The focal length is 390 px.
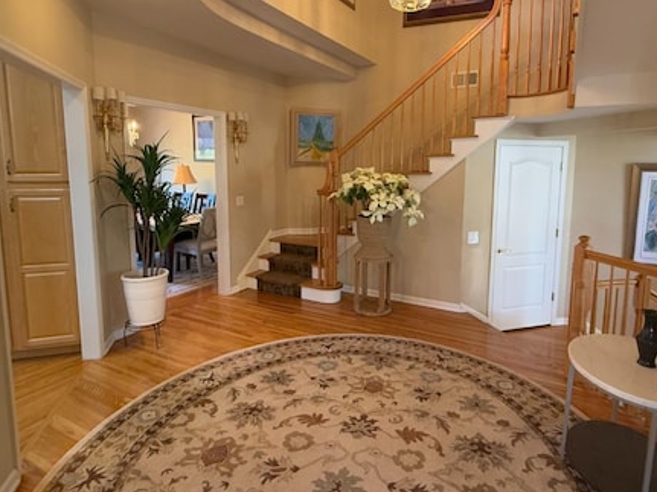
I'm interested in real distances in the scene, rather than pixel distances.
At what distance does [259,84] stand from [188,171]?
219 cm

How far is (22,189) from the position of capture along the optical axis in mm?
3255

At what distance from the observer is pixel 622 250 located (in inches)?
177

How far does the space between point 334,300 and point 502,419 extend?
251 cm

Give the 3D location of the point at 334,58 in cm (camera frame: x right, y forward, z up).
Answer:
(10, 491, 247)

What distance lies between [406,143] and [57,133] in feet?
12.1

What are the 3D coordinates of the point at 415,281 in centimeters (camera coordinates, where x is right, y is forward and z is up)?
(109, 478, -41)

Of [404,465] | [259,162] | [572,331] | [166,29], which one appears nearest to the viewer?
[404,465]

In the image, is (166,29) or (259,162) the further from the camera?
(259,162)

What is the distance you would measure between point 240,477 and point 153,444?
63 cm

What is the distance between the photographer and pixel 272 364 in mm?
3334

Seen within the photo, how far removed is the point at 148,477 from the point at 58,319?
76.8 inches

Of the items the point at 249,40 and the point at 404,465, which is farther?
the point at 249,40

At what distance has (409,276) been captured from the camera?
15.8 feet

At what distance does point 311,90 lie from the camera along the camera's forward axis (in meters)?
5.55

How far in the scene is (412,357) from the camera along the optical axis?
3.41 metres

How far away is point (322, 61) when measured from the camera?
15.4 feet

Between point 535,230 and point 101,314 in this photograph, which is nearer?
point 101,314

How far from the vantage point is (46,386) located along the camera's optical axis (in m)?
3.17

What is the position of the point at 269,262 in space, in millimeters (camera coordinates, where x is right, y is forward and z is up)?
(-781, 5469, -196)

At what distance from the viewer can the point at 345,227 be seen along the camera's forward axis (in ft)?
16.9

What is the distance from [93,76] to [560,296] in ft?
17.6

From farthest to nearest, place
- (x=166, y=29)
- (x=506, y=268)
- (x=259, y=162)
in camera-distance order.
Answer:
1. (x=259, y=162)
2. (x=506, y=268)
3. (x=166, y=29)
